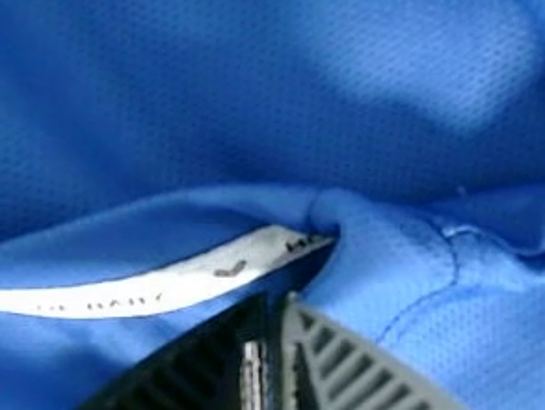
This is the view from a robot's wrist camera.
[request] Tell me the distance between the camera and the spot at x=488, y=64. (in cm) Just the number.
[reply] 13.0
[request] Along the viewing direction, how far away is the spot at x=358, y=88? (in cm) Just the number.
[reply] 13.1
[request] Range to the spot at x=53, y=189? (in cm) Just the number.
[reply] 13.5
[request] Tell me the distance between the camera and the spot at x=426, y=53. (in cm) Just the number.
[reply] 12.9
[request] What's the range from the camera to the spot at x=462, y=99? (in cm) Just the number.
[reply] 13.1
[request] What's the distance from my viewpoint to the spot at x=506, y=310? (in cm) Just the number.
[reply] 13.2
